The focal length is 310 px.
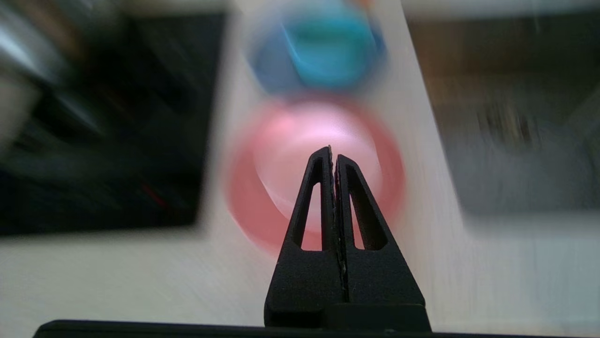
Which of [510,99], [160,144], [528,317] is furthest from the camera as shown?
[510,99]

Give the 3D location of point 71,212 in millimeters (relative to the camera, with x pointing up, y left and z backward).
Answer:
(-51, 297, -391)

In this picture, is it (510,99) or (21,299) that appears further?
(510,99)

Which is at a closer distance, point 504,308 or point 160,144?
point 504,308

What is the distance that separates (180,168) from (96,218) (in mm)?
120

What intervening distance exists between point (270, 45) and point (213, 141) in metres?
0.200

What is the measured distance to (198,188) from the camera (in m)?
0.394

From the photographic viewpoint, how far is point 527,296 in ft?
1.005

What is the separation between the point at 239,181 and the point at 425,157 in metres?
0.238

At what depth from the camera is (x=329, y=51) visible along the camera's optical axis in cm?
46.4

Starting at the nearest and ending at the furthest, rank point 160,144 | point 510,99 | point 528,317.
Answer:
point 528,317, point 160,144, point 510,99

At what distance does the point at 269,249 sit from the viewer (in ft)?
1.142

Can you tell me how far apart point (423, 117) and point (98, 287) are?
0.454 metres

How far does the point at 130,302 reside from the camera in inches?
13.14

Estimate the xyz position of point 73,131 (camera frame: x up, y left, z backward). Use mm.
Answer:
(64, 342, -455)

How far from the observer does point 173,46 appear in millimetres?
528

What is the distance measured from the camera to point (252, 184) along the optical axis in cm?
37.1

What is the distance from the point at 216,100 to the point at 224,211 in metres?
0.184

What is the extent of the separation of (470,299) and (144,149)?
0.443 meters

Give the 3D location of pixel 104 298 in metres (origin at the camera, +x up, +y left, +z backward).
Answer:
(-0.139, 0.220, -0.338)

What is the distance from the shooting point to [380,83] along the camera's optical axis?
45.0 centimetres

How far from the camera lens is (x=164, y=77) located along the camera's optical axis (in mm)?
494

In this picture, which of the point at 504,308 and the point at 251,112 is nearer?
the point at 504,308
